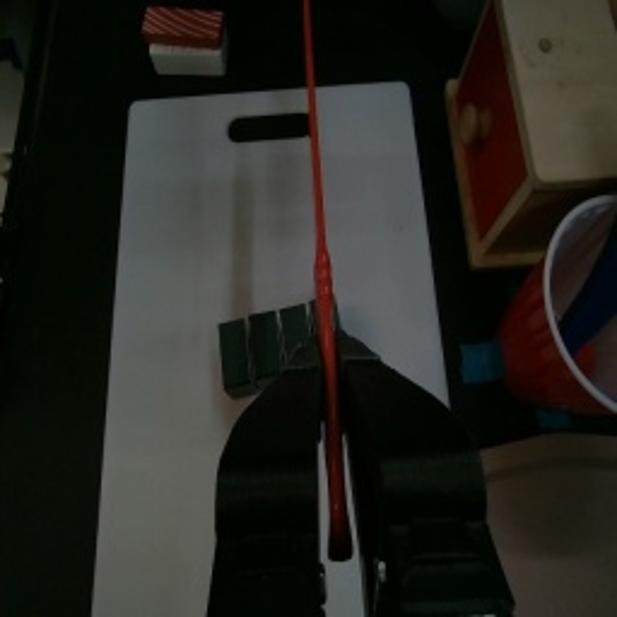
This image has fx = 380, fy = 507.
(1) From the camera, how far is the white board at column 244, row 220? (in m)
Solution: 0.339
(2) What's the distance from my viewpoint to the point at column 302, row 218? (in m)
Solution: 0.339
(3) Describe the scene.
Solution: A dark gripper holds a long, thin red object above a white board with a handle slot, where a dark green block-like item lies. Around the board on the dark surface are a red and white block-like item, a wooden box with a red front and round knob, and a red cup with a white interior. The lighting is dim.
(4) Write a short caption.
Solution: Gripper holding a thin red object over a white board
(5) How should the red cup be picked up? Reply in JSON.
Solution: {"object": "red cup", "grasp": "around the outer sides", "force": "gentle", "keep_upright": true, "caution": "there is a blue item inside"}
(6) I want the one farther from the camera, the point at column 112, row 126 or the point at column 157, row 408.
Solution: point at column 112, row 126
